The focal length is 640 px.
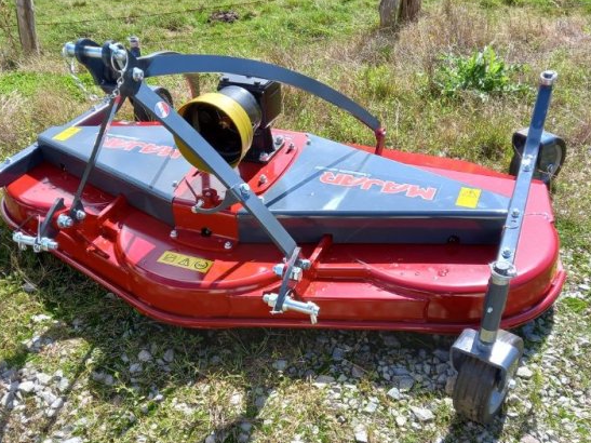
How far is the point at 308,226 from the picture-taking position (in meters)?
3.55

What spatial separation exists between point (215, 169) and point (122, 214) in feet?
4.20

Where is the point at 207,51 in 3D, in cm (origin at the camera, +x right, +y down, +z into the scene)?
(-126, -244, 922)

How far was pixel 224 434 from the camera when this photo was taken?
3.05 meters

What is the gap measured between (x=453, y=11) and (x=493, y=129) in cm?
283

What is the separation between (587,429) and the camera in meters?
3.02

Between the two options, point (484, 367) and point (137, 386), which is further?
point (137, 386)

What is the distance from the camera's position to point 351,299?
324 centimetres

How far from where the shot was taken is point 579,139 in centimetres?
523

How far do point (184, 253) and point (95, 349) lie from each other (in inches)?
28.9

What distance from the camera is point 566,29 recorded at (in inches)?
291

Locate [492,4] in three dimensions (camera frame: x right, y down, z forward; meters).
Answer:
(2.97, -3.27, 9.93)

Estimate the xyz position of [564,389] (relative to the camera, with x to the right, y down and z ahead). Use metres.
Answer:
(1.35, 0.84, 3.23)

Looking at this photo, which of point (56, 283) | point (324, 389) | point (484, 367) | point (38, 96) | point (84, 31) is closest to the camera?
point (484, 367)

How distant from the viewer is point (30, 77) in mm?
7111

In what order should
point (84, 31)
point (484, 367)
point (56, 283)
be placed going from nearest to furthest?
point (484, 367)
point (56, 283)
point (84, 31)

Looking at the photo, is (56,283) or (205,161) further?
(56,283)

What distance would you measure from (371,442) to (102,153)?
2.50 m

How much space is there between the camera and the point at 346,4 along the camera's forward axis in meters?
10.8

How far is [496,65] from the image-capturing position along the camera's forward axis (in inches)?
233

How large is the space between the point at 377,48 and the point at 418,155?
3038 mm

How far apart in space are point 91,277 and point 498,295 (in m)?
2.35

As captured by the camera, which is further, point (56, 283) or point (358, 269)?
point (56, 283)
